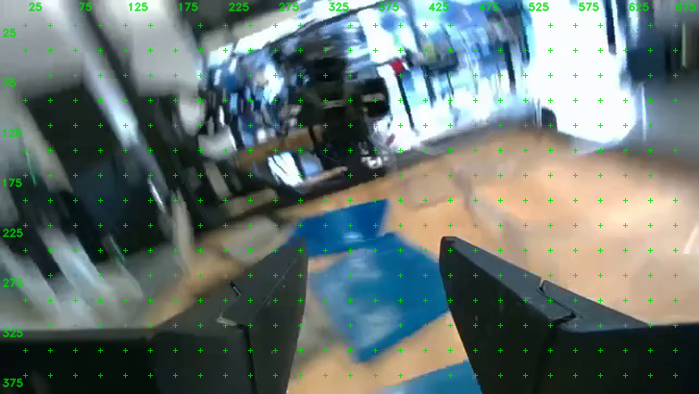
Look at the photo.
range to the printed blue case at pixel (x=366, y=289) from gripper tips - 32 cm
